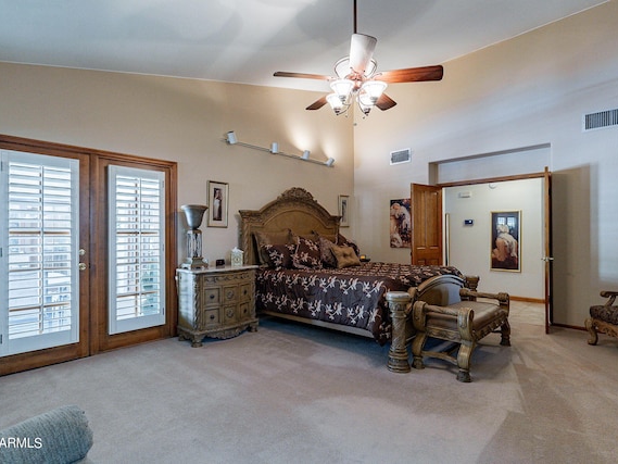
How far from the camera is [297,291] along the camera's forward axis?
14.1 ft

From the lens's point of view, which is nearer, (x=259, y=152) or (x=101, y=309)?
(x=101, y=309)

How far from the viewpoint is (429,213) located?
610 centimetres

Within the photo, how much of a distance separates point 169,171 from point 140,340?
2.10m

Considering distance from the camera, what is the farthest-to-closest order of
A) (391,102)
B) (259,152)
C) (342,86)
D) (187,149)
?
1. (259,152)
2. (187,149)
3. (391,102)
4. (342,86)

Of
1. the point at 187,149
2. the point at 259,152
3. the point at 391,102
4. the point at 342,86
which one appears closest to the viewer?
the point at 342,86

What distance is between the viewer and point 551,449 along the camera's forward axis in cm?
201

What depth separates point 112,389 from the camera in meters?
2.88

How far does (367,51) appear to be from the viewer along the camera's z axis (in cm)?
289

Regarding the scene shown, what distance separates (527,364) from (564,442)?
1424 mm

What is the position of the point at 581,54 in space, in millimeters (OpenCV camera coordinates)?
(3725, -2418, 4632)

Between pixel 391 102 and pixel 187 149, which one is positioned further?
pixel 187 149

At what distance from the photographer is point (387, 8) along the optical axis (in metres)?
3.66

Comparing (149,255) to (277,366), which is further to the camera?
(149,255)

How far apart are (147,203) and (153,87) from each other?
1.46 meters

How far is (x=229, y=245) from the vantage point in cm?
506

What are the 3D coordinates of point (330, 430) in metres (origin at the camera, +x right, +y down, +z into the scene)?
(0.14, 1.30, 2.24)

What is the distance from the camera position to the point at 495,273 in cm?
728

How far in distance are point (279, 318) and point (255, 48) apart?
3723 mm

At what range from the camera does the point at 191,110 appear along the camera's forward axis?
4615 millimetres

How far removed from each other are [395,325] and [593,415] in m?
1.52

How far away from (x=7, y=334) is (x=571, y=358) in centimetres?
554

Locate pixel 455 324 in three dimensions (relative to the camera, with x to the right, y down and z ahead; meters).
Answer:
(1.38, 0.87, 3.21)
